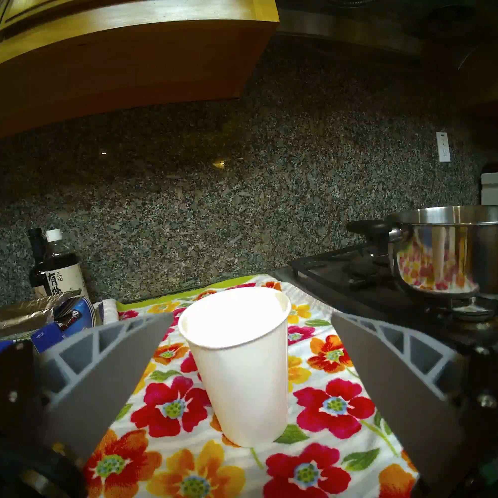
> Measure the cup at pixel <240, 361> to the flowered towel at pixel <333, 402>, straight line. (in cm) Return JSON.
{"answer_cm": 12.2}
> Does the cup at pixel <240, 361> measure less than 3 cm from side to side? Return JSON.
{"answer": false}
> Can you tell me whether the flowered towel at pixel <333, 402> or the cup at pixel <240, 361> is closer to the camera? Return JSON.
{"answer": "cup"}
